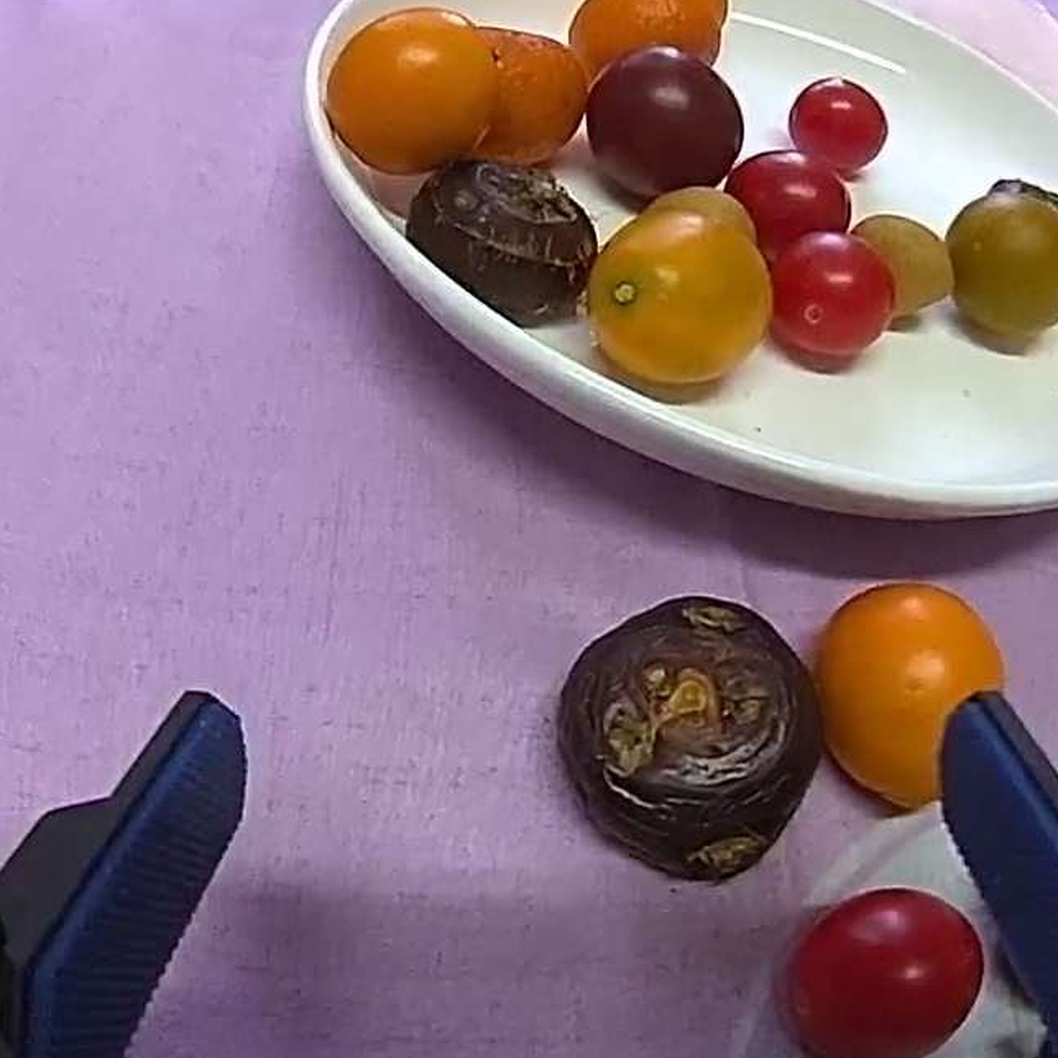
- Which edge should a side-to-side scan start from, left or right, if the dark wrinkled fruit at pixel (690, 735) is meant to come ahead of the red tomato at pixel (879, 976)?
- Left.
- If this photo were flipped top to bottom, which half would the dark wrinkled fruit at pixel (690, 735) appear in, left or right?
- Right.
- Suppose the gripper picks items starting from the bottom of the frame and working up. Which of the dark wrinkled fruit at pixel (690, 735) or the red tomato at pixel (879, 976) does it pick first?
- The red tomato.
